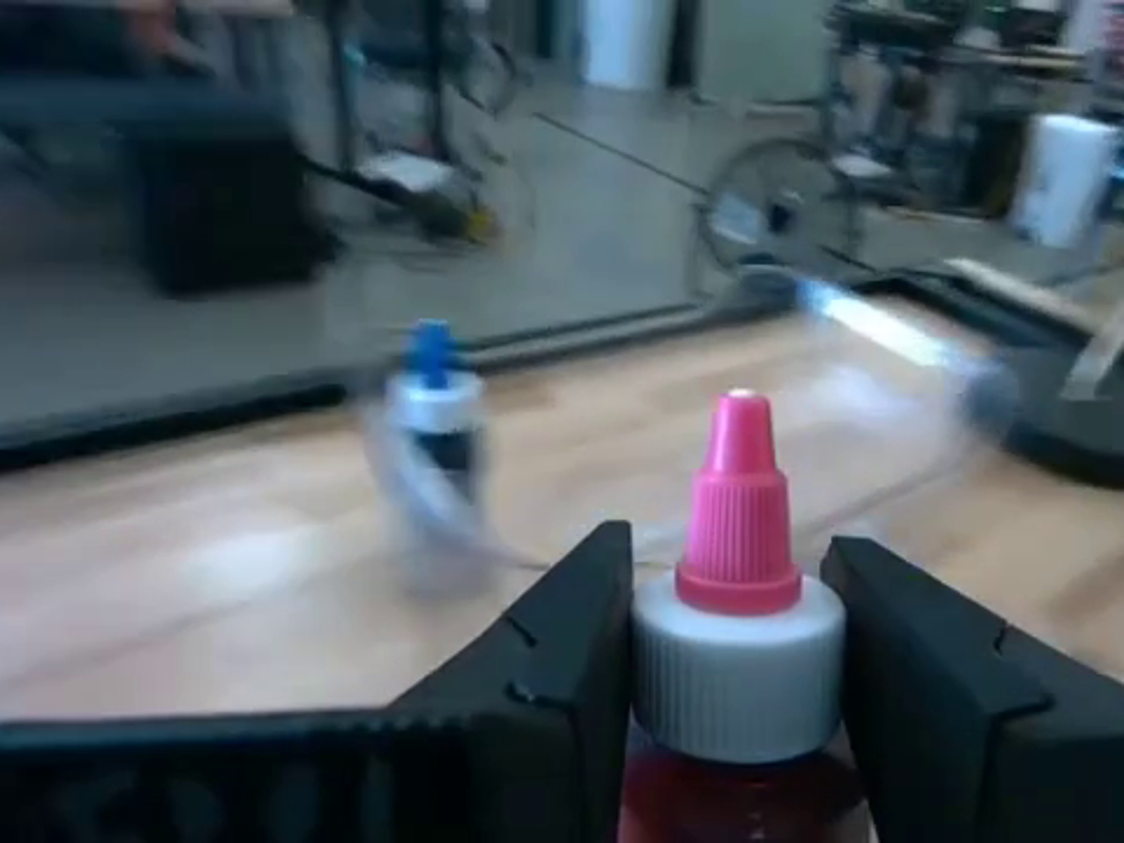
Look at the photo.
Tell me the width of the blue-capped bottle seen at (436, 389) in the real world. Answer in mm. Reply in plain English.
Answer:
A gripper closing on the blue-capped bottle seen at (436, 389) needs an opening of about 34 mm.
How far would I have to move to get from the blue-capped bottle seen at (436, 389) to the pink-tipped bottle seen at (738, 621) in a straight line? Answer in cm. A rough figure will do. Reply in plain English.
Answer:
A string stretched from the blue-capped bottle seen at (436, 389) to the pink-tipped bottle seen at (738, 621) would measure 22 cm.
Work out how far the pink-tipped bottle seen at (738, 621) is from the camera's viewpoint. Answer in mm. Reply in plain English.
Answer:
In this image, the depth of the pink-tipped bottle seen at (738, 621) is roughly 87 mm.
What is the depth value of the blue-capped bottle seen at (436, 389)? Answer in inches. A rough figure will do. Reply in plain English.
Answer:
The blue-capped bottle seen at (436, 389) is at a depth of 11 in.
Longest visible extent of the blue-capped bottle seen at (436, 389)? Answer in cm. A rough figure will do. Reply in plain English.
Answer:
The longest side of the blue-capped bottle seen at (436, 389) is approximately 5 cm.
